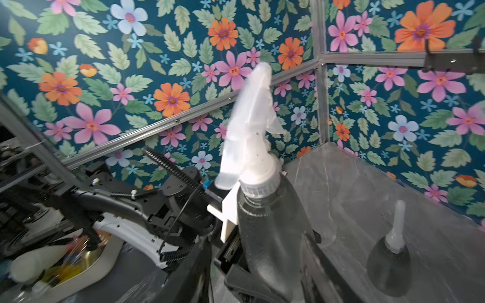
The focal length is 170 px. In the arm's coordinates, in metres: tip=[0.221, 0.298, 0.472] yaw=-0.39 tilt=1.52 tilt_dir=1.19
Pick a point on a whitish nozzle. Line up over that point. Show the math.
Whitish nozzle: at (394, 240)
Where the gripper would land: below the image
Gap right in the image ~ 0.212 m
Gap up in the image ~ 0.148 m
Image right, in the arm's axes = (cos(yaw), sin(yaw)) = (cos(-0.39), sin(-0.39)) = (0.925, -0.380)
Image up, in the arm's axes = (-sin(yaw), cos(yaw)) = (0.380, 0.925)
Move = gap right * image right + gap up * image up = 0.212 * (0.925, -0.380) + 0.148 * (0.380, 0.925) = (0.252, 0.056) m
Target = tip + move = (0.221, 0.298) + (0.252, 0.056) = (0.473, 0.354) m
Length of the move = sqrt(0.252**2 + 0.056**2) = 0.258 m
Lined up before the move (within 0.02 m)? 0.258 >= 0.02, so no
